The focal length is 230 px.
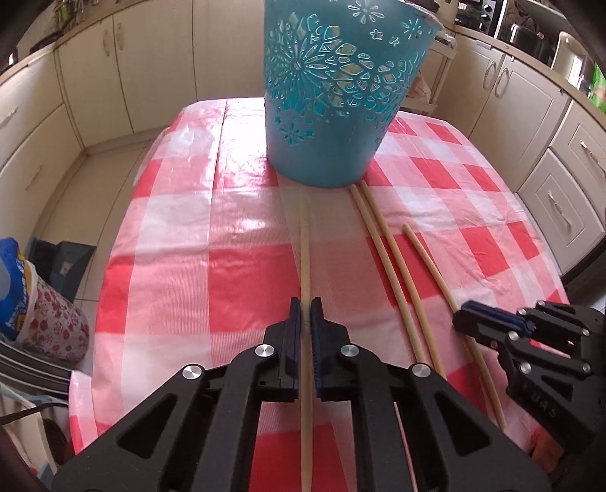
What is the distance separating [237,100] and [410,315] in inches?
13.19

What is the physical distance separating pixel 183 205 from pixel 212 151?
7.4 centimetres

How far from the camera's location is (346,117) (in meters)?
0.134

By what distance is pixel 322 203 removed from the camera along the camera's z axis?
0.600ft

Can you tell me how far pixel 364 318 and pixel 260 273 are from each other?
0.069 m

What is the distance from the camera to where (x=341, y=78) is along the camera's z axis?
109 millimetres

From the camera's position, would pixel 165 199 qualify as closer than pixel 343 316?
No

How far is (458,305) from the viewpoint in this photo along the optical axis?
14.4 cm

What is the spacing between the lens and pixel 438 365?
0.115 metres

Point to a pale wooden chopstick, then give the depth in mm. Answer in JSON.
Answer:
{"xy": [305, 242], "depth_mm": 159}

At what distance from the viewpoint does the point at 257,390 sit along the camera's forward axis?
2.59 inches

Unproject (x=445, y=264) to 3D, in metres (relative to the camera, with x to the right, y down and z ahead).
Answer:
(0.117, 0.015, 0.164)

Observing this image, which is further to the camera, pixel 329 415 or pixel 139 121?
pixel 139 121

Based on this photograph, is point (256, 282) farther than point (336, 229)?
No

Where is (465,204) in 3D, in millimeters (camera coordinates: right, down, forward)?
(188, -48, 216)

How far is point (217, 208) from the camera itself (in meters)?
0.165

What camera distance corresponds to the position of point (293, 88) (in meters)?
0.126

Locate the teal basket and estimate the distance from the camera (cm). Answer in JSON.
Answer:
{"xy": [332, 90], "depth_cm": 11.8}

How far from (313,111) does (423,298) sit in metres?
0.147
